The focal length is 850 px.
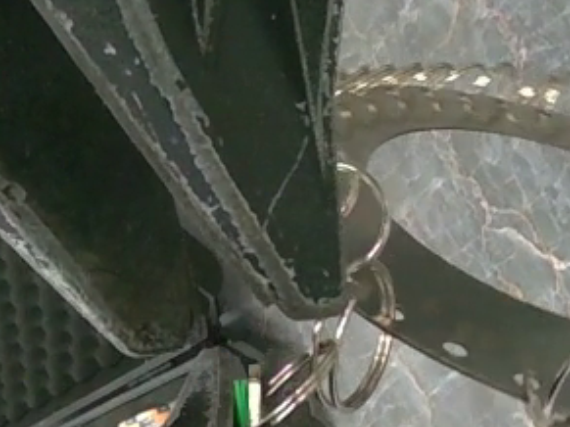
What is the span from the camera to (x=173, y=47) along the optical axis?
8.9 centimetres

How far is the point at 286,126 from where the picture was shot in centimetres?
10.9

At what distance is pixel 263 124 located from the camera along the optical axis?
104mm

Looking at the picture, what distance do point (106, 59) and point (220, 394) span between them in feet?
0.158

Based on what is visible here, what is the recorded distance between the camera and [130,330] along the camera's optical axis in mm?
116

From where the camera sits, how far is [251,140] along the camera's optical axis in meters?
0.101

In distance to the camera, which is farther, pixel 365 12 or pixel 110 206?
pixel 365 12

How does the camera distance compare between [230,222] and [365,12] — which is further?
[365,12]

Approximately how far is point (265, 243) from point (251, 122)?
0.57 inches

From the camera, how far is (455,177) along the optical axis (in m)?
0.405

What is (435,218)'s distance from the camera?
0.418 metres

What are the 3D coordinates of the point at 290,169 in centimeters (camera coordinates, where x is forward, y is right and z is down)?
(10.7, 0.1, -0.5)

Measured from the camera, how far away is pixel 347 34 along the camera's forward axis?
0.427 meters

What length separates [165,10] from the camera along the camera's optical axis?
89 millimetres

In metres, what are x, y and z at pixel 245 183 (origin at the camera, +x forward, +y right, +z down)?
(0.098, -0.005, -0.003)

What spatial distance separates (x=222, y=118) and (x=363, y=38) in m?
0.337

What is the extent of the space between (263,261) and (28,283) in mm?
418

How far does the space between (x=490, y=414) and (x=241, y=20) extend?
33.3 centimetres

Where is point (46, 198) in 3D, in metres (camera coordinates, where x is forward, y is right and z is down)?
(0.110, -0.031, -0.002)

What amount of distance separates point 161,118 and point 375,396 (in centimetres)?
36.8

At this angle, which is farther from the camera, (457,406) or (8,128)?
(457,406)
